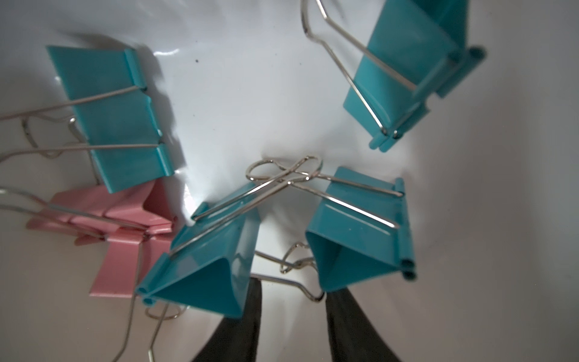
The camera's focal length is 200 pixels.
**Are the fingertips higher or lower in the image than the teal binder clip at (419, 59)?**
Lower.

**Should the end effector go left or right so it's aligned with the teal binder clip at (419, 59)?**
Right.

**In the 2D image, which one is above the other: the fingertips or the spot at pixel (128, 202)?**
The spot at pixel (128, 202).

